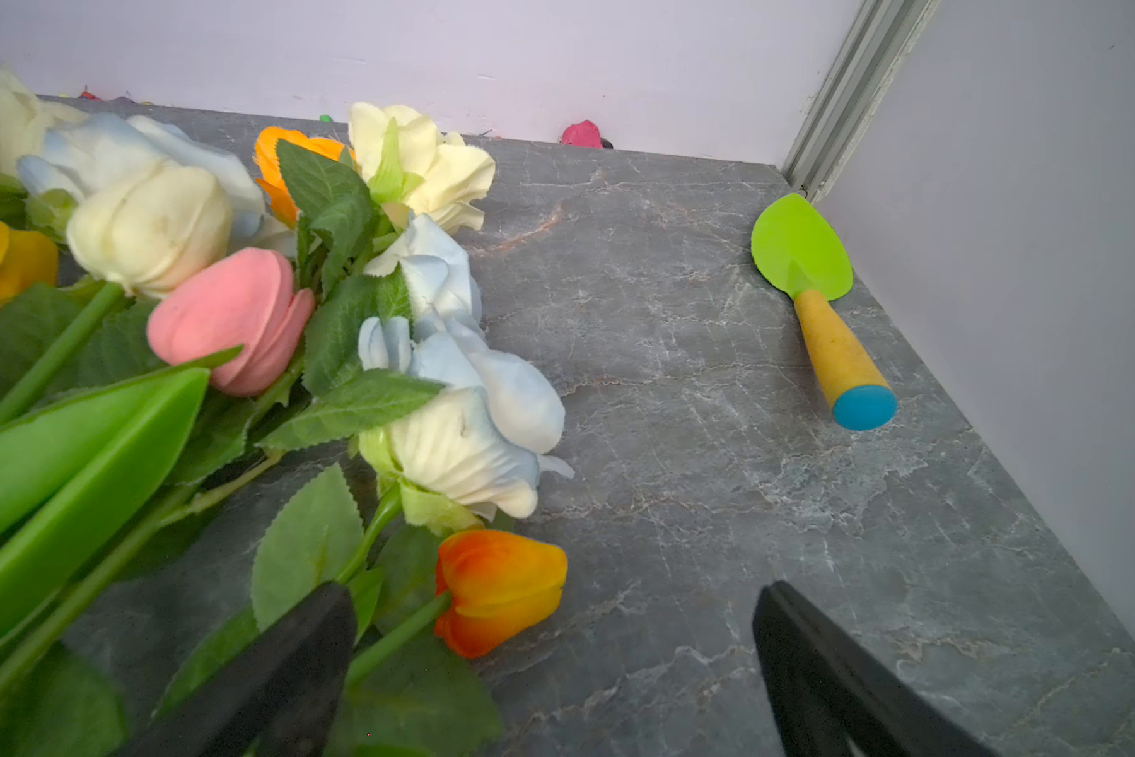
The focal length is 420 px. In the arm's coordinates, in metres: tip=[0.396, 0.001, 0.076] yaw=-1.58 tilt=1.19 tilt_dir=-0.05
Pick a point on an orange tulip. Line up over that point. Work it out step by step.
Orange tulip: pixel (503, 574)
Where the gripper would land: (531, 663)
Gap right in the picture: about -0.011 m
Gap up in the picture: about 0.016 m
Picture right, in the arm's axes = (cos(yaw), sin(yaw)) = (cos(-1.58), sin(-1.58)) = (-0.009, -1.000)
Picture up, in the arm's axes = (-sin(yaw), cos(yaw)) = (1.000, -0.009)
Move = gap right * picture right + gap up * picture up = -0.011 * (-0.009, -1.000) + 0.016 * (1.000, -0.009) = (0.016, 0.011) m
New position = tip + move = (0.396, 0.001) + (0.016, 0.011) = (0.412, 0.012) m
Distance to move = sqrt(0.016^2 + 0.011^2) = 0.019 m
Already lined up (within 0.02 m)? 0.019 < 0.02, so yes
